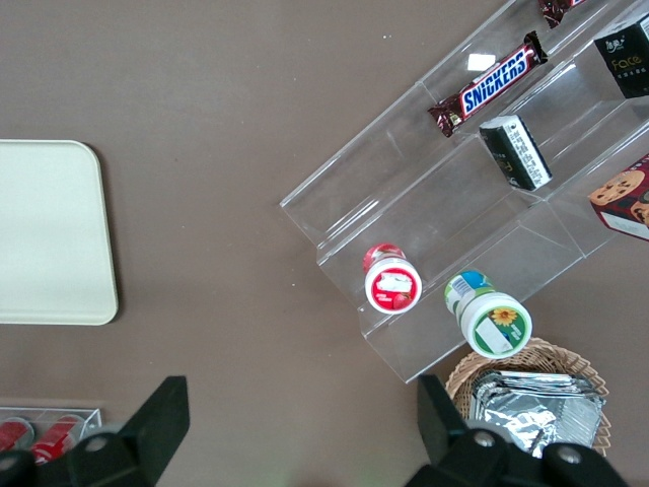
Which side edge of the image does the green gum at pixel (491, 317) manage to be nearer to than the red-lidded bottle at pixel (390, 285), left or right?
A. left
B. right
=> B. right
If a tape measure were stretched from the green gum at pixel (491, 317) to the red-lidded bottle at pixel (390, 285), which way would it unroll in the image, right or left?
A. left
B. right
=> A. left
